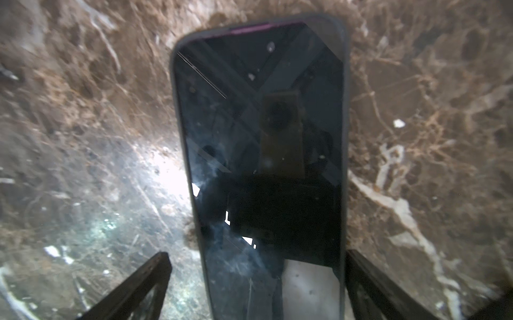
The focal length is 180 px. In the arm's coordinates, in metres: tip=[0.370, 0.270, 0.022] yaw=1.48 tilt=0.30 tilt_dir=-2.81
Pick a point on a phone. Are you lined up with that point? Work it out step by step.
Phone: at (258, 138)
Going straight down, the gripper lands at: (256, 250)
Gap right in the image ≈ 0.001 m
Gap up in the image ≈ 0.059 m
Image right, in the arm's axes = (cos(yaw), sin(yaw)) = (cos(1.48), sin(1.48)) = (0.091, 0.996)
Image up, in the arm's axes = (-sin(yaw), cos(yaw)) = (-0.996, 0.091)
Move = gap right × image right + gap up × image up = 0.001 × (0.091, 0.996) + 0.059 × (-0.996, 0.091) = (-0.059, 0.006) m
Goal = tip + move = (0.370, 0.270) + (-0.059, 0.006) = (0.311, 0.276) m
Distance to move = √((-0.059)² + 0.006²) = 0.059 m
Lined up (within 0.02 m)? 0.059 ≥ 0.02, so no
